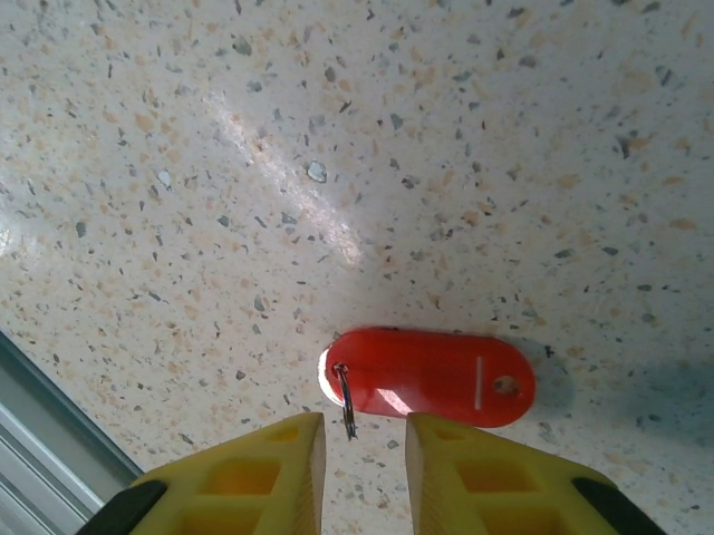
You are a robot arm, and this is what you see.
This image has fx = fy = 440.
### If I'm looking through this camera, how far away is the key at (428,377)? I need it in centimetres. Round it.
10 cm

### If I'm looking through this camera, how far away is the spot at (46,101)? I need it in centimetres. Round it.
11 cm

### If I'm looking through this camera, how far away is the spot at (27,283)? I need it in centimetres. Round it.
14 cm

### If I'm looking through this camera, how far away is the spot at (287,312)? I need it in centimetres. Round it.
11 cm

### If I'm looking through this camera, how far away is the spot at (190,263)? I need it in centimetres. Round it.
12 cm

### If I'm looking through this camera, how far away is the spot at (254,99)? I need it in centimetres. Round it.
9 cm

